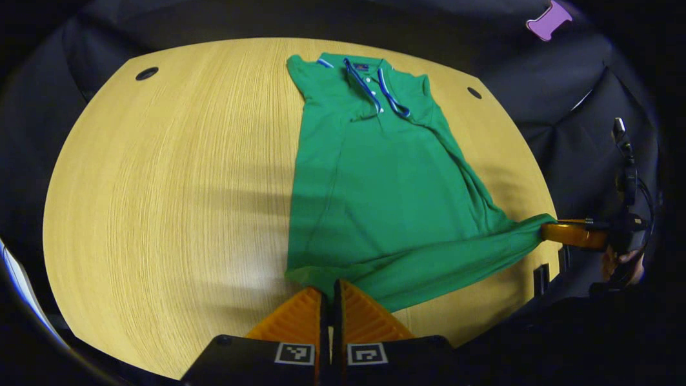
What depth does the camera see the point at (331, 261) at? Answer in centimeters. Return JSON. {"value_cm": 19.0}
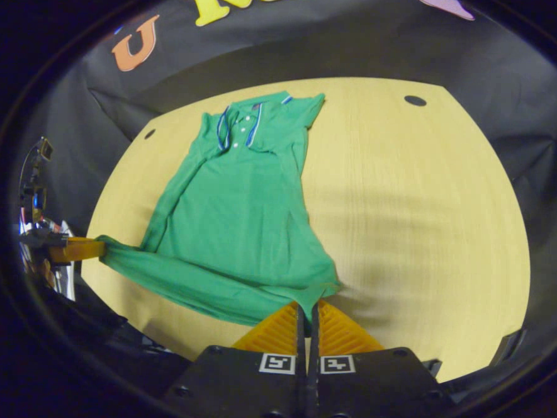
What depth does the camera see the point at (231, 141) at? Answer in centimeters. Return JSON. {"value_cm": 38.9}
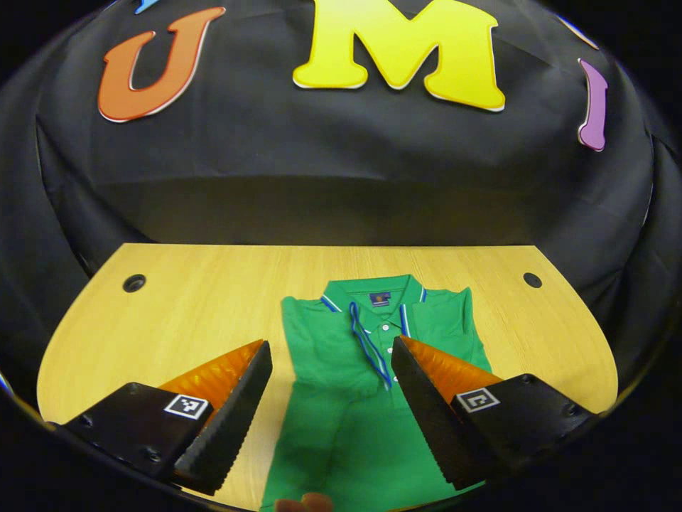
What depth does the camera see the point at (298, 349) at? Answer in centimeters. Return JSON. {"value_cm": 29.5}
